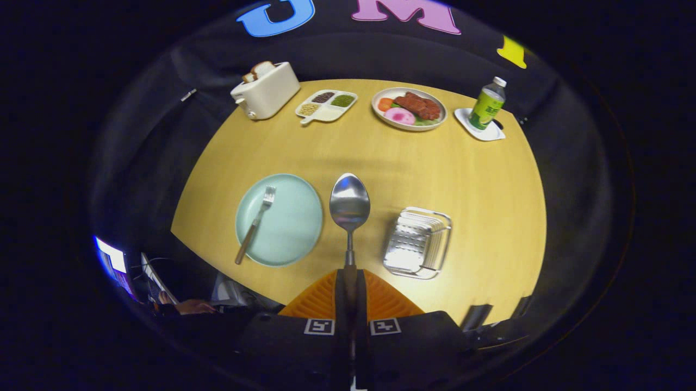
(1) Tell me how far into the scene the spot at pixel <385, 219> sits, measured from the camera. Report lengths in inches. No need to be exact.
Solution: 13 in
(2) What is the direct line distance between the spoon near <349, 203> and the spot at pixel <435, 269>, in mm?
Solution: 225 mm
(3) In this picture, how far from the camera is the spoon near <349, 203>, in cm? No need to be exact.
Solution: 16 cm
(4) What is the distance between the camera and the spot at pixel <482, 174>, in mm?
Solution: 318 mm
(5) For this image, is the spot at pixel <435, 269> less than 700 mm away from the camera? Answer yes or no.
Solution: Yes
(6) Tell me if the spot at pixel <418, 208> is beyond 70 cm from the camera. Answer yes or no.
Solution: No
